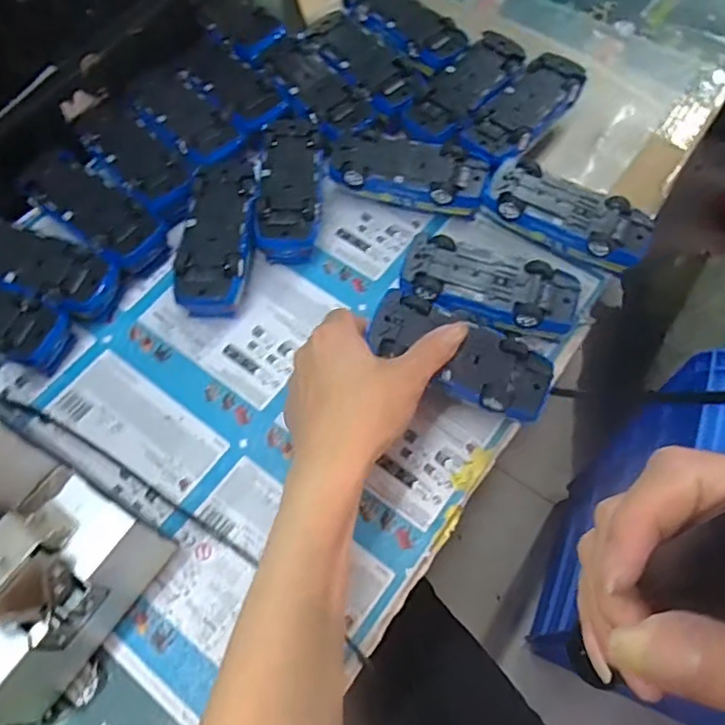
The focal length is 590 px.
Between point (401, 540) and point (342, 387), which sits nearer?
point (342, 387)

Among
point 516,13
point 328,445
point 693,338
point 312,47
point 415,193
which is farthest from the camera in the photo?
point 693,338

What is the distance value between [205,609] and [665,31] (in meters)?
0.707

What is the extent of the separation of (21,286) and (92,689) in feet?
0.932

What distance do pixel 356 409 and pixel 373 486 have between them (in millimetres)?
91

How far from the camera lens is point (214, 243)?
45.3cm

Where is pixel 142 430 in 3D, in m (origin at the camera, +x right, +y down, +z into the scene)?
(-0.160, 0.050, 0.431)

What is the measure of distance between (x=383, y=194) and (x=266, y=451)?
23.0 cm

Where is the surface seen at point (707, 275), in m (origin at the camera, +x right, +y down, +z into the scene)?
(0.592, -0.150, 1.015)

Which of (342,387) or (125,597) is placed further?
(125,597)

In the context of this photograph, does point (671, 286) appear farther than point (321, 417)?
Yes

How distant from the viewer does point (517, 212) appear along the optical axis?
460mm

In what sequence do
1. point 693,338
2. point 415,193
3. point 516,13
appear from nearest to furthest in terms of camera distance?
point 415,193, point 516,13, point 693,338

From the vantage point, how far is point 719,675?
0.507 feet

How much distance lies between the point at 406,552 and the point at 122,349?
0.869 ft

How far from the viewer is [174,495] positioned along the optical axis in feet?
1.337

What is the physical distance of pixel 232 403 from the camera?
0.436 metres

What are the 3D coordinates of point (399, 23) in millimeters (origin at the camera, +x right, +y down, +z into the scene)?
(35, -327, 570)

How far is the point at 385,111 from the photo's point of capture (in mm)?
528

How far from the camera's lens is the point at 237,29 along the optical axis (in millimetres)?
568

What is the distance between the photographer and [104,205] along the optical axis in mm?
475

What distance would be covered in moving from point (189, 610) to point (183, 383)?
0.160 meters

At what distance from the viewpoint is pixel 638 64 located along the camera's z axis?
60.2 centimetres
